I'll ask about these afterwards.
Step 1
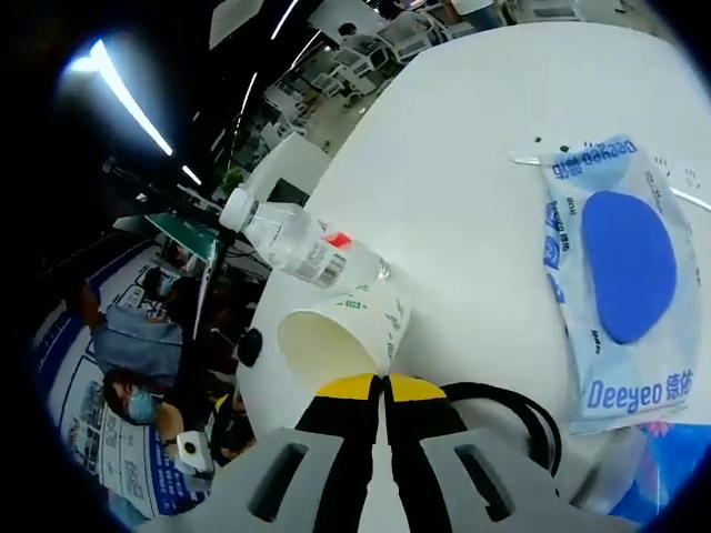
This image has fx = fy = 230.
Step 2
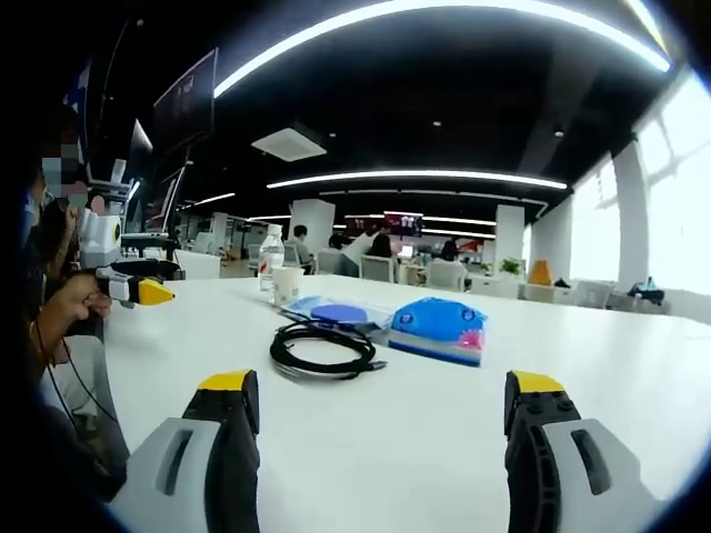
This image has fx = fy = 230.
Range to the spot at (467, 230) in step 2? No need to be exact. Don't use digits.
five hundred thirty-four centimetres

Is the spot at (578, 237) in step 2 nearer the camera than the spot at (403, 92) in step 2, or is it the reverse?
the spot at (403, 92) in step 2

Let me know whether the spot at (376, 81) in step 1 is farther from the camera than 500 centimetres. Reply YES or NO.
NO

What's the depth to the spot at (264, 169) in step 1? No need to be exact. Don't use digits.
one hundred seventy-four centimetres

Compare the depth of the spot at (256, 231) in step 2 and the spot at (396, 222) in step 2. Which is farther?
the spot at (256, 231) in step 2

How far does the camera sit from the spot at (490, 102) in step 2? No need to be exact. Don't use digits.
two hundred seventeen centimetres

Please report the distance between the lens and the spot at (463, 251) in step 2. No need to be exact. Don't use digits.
five hundred thirty centimetres

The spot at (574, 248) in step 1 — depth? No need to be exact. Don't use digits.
thirteen centimetres

